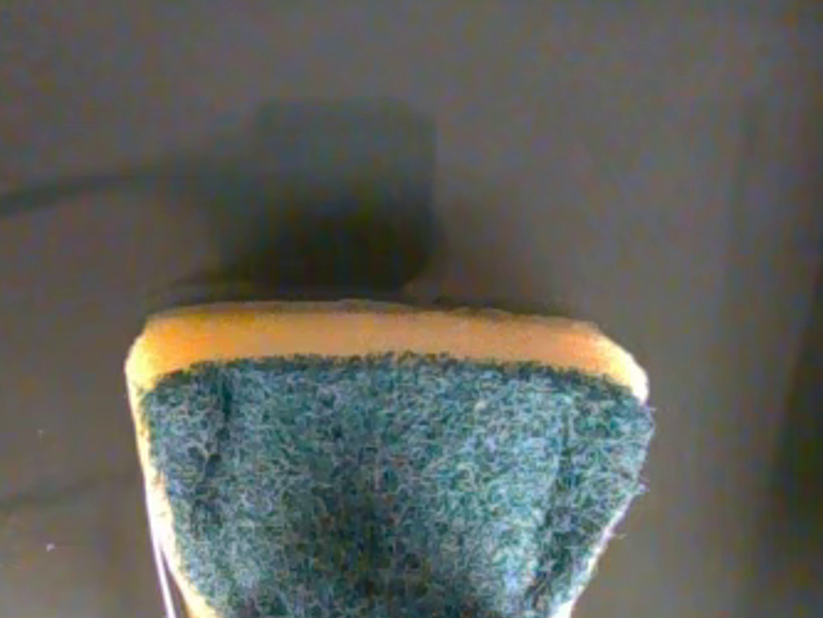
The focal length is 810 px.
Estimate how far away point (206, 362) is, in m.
0.080
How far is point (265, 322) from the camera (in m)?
0.086
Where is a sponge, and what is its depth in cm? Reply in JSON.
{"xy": [391, 448], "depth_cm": 8.1}
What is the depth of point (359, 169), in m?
0.097
